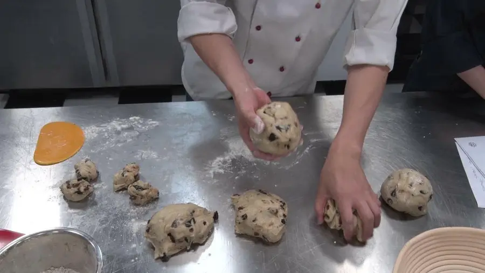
**Camera-to-white sleeve cuff at (370, 48) range (meters)?**
1.50 m.

**Camera-to-pixel (59, 176) range (meters)?**
1.49 m.

**Camera-to-pixel (124, 150) range (meters)?**
1.56 m.

**Camera-to-pixel (306, 200) range (meters)?**
1.46 m.

**Camera-to-pixel (362, 10) range (meters)?**
1.49 m.

**Using depth, how far is pixel (306, 200) from the white sleeve cuff at (370, 48) (meters)?**
0.38 m.

